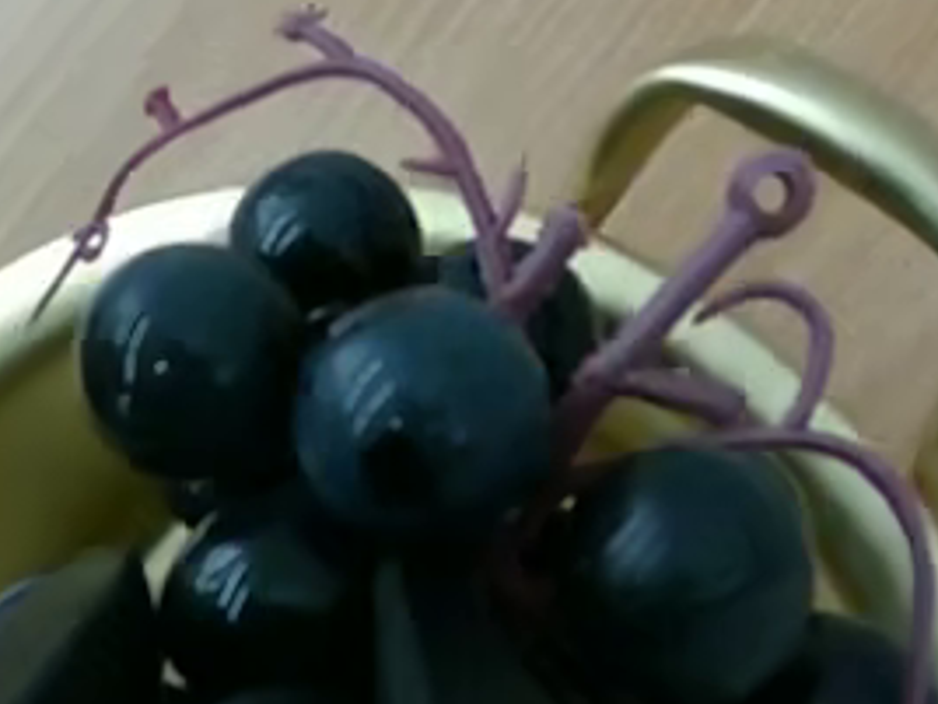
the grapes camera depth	10.8 cm
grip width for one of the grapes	2.1 cm
